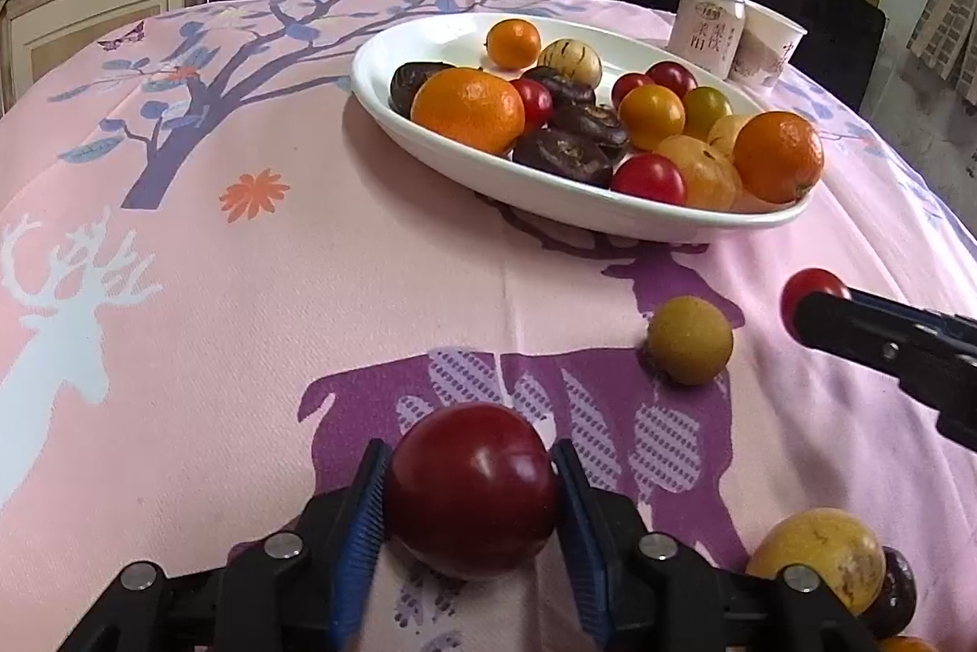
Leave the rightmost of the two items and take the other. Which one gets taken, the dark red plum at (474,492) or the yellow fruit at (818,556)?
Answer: the dark red plum
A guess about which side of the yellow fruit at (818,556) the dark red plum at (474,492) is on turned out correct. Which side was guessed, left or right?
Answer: left
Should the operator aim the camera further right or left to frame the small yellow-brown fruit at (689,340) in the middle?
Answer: right
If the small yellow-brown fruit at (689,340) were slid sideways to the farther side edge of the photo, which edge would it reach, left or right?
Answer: left
